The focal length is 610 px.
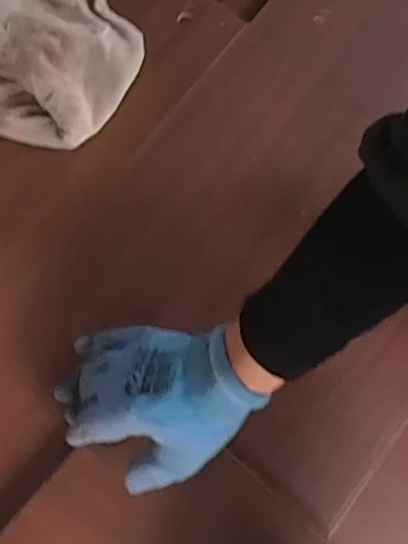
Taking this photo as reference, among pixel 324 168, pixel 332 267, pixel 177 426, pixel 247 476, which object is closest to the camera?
pixel 332 267

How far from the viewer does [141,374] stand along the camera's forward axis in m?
0.430

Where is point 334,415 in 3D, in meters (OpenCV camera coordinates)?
(0.111, 0.123, 0.521)

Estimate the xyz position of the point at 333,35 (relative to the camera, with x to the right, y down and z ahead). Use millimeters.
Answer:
(119, -218, 563)

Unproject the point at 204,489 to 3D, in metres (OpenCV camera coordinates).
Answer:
(0.000, 0.178, 0.497)

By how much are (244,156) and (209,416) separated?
0.811 feet

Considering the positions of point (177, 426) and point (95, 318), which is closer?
point (177, 426)

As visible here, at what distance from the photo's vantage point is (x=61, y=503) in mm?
488

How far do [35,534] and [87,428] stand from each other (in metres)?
0.111

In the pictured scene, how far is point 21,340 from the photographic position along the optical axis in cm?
54.9

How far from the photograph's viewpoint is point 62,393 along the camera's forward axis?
497 millimetres

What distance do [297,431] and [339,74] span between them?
0.319m

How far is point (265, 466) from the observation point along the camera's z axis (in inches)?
19.78

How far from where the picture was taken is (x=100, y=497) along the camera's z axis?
493 mm

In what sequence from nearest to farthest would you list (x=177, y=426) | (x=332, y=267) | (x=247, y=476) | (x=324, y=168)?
(x=332, y=267), (x=177, y=426), (x=247, y=476), (x=324, y=168)

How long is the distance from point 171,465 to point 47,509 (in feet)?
0.419

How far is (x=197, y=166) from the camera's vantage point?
1.802 ft

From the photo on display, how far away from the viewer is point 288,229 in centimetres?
54.0

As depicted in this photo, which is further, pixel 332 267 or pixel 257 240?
pixel 257 240

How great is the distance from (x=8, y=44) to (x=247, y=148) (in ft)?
0.764

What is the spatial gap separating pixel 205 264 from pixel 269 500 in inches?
8.05

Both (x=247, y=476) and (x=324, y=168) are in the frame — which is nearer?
(x=247, y=476)

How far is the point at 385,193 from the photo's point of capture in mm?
319
